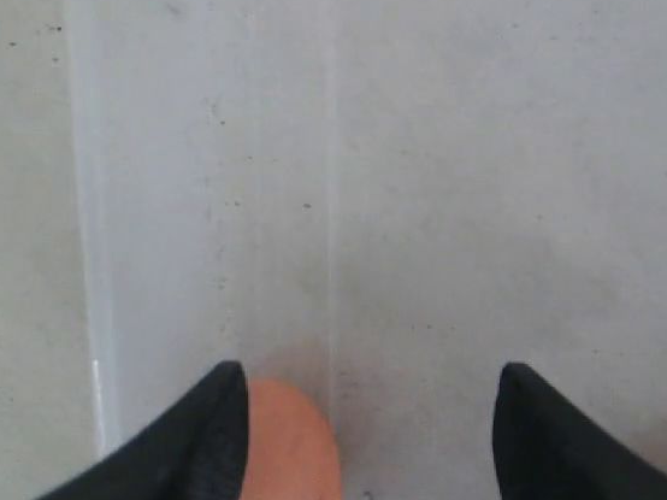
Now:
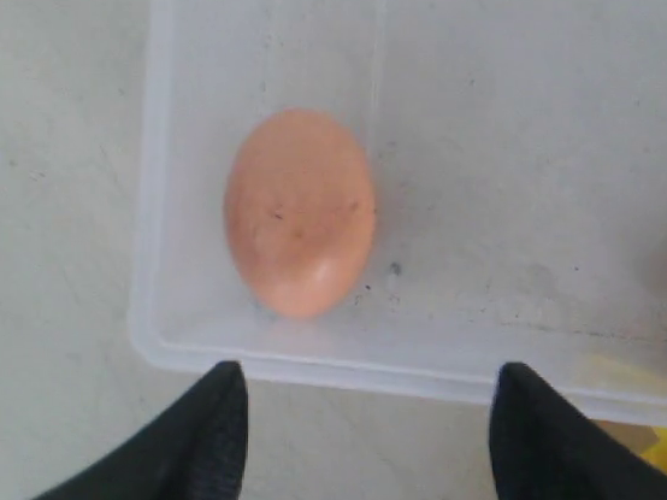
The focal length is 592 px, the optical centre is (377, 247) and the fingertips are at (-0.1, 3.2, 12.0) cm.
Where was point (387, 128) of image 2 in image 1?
[348, 370]
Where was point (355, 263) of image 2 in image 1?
out of view
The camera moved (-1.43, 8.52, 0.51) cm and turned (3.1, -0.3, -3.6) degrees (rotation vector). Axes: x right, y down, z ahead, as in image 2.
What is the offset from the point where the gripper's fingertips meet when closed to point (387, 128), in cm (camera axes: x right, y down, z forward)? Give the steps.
Match in image 1: (348, 370)
Lens distortion: small
Corrected for the turn = (348, 370) rotated by (-3.1, 0.3, 3.6) degrees = (342, 402)
Shift in y = 402 - 128 = 274 px
Pixels from centre = 402 - 247 = 155 px
Depth = (focal length × move down - pixels from centre × move ahead) / shift = (592 × 8.52 - 155 × 0.51) / 274 = (5043.84 - 79.05) / 274 = 4964.79 / 274 = 18.1 cm
Right of the camera = (x - centre x) × depth / focal length = (387 - 377) × 18.1 / 592 = 0.3 cm
Down from the camera = (y - centre y) × depth / focal length = (128 - 247) × 18.1 / 592 = -3.6 cm
Offset = (right, down, depth) - fingertips = (0.3, -3.6, 18.1) - (-0.1, 3.2, 12.0) = (0.4, -6.8, 6.1) cm
Between the fingers? no
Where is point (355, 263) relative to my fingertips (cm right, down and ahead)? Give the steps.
Match in image 1: out of view, so can't triangulate
Depth ≈ 15.1 cm
Right of the camera = (x - centre x) × depth / focal length = (355 - 377) × 15.1 / 592 = -0.6 cm
Down from the camera = (y - centre y) × depth / focal length = (263 - 247) × 15.1 / 592 = 0.4 cm
Offset = (right, down, depth) - fingertips = (-0.6, 0.4, 15.1) - (-0.1, 3.2, 12.0) = (-0.5, -2.8, 3.1) cm
Between the fingers? no
